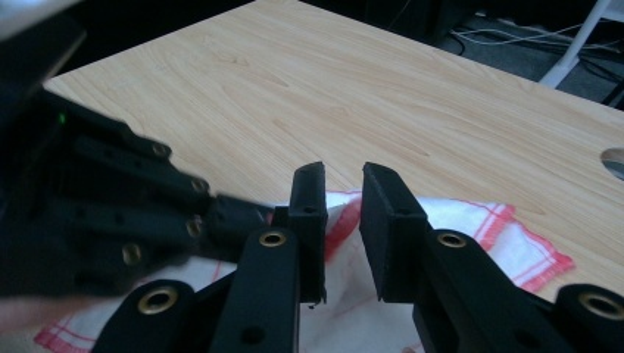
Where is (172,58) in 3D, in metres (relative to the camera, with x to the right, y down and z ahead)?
(-0.184, -0.157, 0.422)

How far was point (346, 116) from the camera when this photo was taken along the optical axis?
0.33 metres

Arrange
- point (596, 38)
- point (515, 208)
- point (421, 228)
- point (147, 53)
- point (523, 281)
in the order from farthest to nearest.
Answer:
point (596, 38)
point (147, 53)
point (515, 208)
point (523, 281)
point (421, 228)

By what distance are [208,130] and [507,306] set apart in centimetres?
30.8

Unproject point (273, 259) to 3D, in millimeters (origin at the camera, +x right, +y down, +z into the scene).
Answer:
(-8, 17, 64)

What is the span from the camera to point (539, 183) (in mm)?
265

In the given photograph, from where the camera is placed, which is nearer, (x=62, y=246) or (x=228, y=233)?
(x=62, y=246)

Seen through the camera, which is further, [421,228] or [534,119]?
[534,119]

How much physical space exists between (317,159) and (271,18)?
321 millimetres

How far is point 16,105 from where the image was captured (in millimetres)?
87

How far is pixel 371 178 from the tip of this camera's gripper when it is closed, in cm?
2.1

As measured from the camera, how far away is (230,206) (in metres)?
0.13

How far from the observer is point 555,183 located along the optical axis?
26.5 centimetres

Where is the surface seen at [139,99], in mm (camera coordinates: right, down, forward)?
(-195, -87, 360)

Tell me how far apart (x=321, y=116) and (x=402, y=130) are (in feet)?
0.27

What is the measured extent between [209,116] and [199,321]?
0.30m

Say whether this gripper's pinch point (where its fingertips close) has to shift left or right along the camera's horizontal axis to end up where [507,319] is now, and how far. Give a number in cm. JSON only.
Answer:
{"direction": "right", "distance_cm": 2.2}

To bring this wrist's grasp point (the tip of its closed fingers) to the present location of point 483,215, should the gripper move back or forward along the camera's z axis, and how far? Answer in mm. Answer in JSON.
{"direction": "forward", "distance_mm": 101}

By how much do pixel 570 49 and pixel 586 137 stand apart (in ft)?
4.93

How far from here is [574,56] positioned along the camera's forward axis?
4.617 feet

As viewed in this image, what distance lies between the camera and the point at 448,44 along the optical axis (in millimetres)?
1671

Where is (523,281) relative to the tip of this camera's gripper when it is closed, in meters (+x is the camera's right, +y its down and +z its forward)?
(0.124, 0.060, 0.087)

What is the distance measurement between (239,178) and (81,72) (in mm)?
295

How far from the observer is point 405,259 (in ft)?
0.25

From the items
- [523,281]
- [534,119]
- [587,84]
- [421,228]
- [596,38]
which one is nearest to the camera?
[421,228]

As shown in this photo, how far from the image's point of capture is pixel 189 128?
322 mm

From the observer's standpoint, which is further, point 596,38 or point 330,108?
point 596,38
